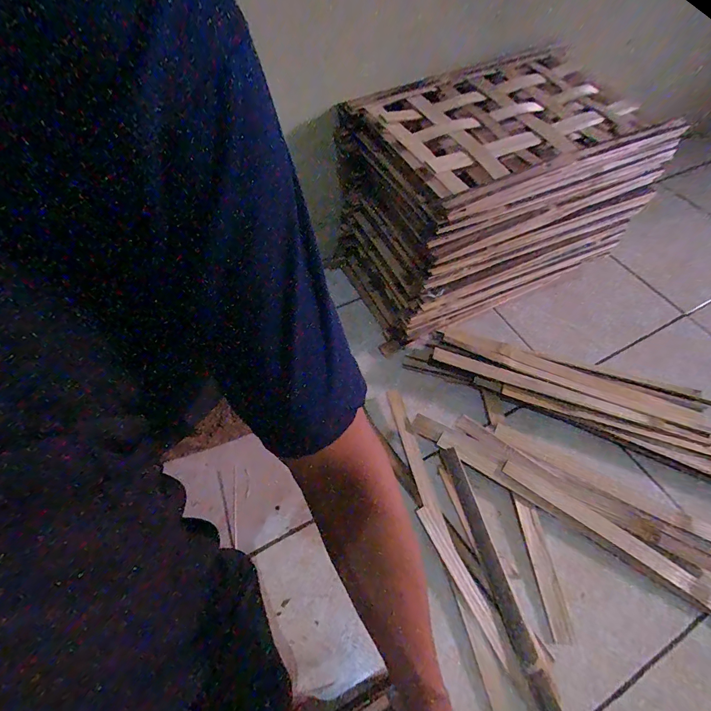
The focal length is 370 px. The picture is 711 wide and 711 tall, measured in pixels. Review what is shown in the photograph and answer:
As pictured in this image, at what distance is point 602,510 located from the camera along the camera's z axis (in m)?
0.462

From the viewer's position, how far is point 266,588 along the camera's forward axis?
432mm

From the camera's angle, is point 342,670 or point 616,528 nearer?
point 342,670

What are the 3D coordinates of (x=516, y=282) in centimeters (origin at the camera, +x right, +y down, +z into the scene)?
(24.5, -11.2, 56.0)

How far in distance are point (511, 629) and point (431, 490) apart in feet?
0.538

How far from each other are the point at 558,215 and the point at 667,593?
46.8 cm

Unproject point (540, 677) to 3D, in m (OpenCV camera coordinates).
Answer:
(0.191, 0.334, 0.380)

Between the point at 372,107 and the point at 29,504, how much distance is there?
1.759 feet

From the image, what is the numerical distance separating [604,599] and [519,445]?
187 mm

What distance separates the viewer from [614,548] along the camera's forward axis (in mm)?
441

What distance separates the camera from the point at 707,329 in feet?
2.063

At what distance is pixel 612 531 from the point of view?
17.71 inches

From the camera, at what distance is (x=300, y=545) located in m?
0.467

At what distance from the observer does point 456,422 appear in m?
0.521

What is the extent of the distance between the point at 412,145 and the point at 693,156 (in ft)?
1.194

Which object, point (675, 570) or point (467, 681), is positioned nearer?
point (467, 681)

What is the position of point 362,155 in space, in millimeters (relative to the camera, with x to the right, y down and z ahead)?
(9, -265, 485)

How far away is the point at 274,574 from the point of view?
44.4cm

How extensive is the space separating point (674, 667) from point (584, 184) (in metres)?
0.555

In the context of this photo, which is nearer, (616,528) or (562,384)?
(616,528)

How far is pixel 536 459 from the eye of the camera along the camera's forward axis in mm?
494
